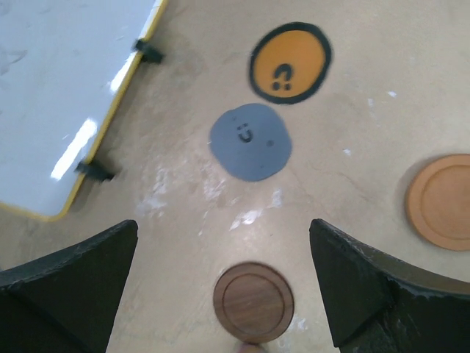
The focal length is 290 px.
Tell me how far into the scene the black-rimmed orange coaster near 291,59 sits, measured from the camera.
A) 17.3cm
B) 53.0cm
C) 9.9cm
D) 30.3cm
D) 30.3cm
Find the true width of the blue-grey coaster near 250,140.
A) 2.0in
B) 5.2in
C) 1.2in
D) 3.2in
D) 3.2in
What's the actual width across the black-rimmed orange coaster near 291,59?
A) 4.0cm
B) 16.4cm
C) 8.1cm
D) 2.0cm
C) 8.1cm
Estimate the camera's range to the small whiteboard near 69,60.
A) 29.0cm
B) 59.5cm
A) 29.0cm
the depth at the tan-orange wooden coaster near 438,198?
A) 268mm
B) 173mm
A) 268mm
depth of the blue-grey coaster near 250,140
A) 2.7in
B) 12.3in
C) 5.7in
B) 12.3in
